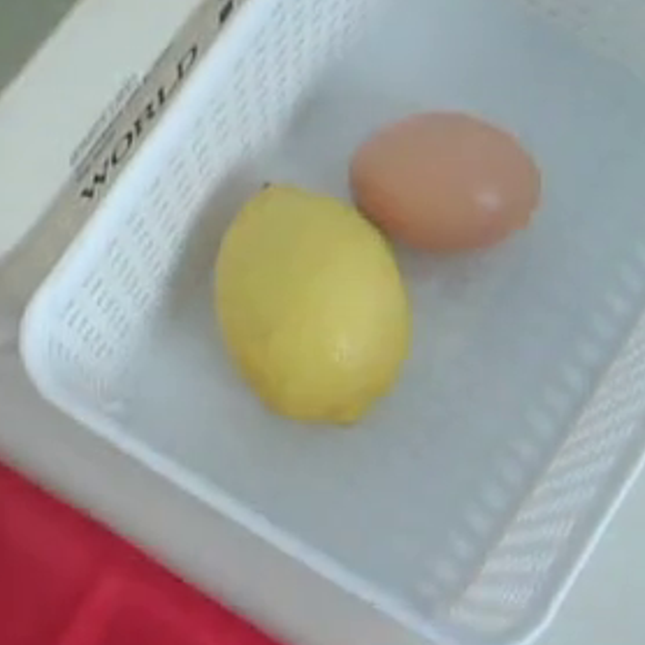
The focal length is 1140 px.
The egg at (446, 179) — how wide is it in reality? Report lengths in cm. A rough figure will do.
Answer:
6 centimetres
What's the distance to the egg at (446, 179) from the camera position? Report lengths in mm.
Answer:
335 millimetres
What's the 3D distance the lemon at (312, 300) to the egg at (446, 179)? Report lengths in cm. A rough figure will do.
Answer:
6 centimetres
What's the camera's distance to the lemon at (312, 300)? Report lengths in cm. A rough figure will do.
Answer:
31 centimetres
